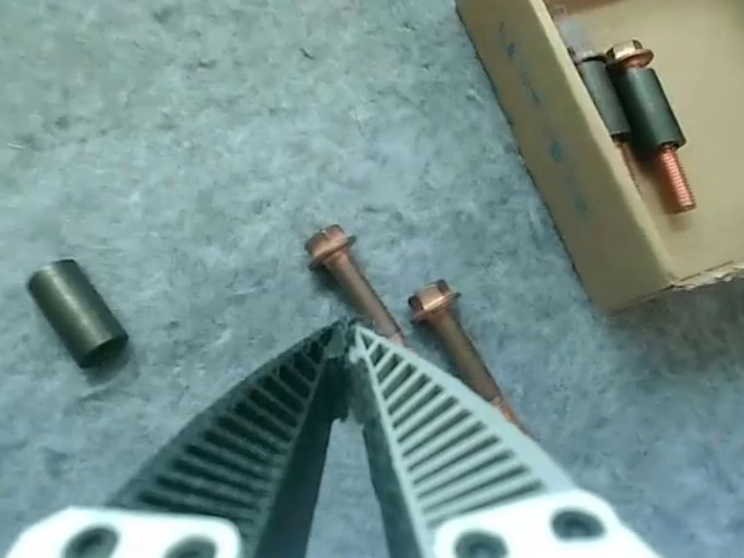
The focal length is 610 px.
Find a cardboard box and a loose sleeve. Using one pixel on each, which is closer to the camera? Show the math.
Cardboard box: at (551, 154), depth ~ 22.9 cm
Loose sleeve: at (78, 315), depth ~ 20.0 cm
Comparison: 20.0 < 22.9
Closer: loose sleeve
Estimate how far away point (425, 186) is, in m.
0.244
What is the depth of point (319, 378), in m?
0.111
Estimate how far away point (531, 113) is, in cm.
23.5
